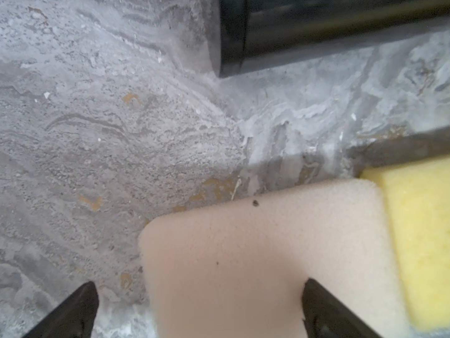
Query: how far is the hand from the pale sponge at [444, 195] at the finger tips
In centimeters, please.
Result: 12 centimeters
